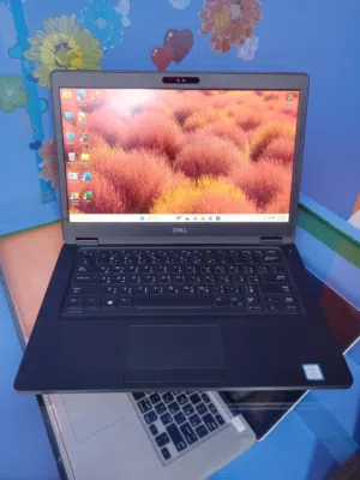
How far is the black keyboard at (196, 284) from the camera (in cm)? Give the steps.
Edge pixels: (68, 284), (292, 283)
Physical span ≈ 29.0 cm
Span in pixels = √((292 - 68)² + (284 - 283)²) = 224 px
Focal length ≈ 360 px
Depth = focal length · physical span / span in pixels = 360 · 29.0 / 224 = 46.6 cm
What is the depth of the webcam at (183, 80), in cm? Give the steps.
Edge pixels: (162, 80), (199, 80)
Physical span ≈ 4.8 cm
Span in pixels = 199 - 162 = 37 px
Depth = focal length · physical span / span in pixels = 360 · 4.8 / 37 = 46.7 cm
